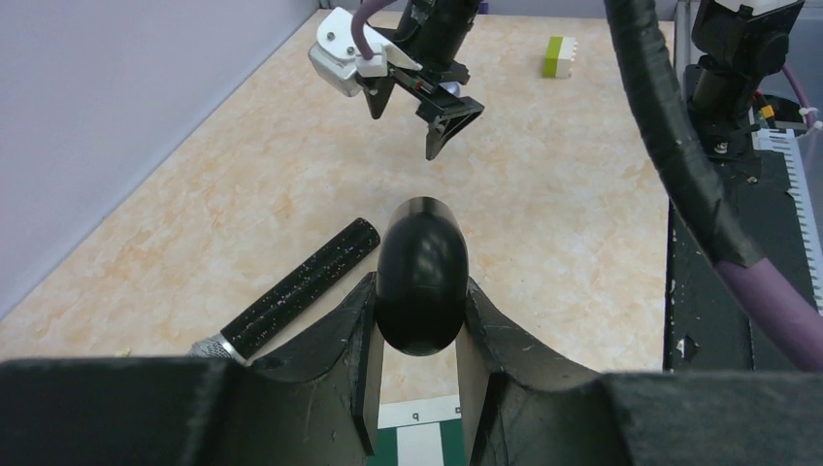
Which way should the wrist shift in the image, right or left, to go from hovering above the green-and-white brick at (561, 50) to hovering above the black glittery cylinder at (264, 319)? left
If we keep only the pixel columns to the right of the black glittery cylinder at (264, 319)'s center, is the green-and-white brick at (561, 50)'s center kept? yes
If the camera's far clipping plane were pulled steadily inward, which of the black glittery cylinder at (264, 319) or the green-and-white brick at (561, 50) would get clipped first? the green-and-white brick
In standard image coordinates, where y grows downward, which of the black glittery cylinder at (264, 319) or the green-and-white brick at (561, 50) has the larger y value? the black glittery cylinder
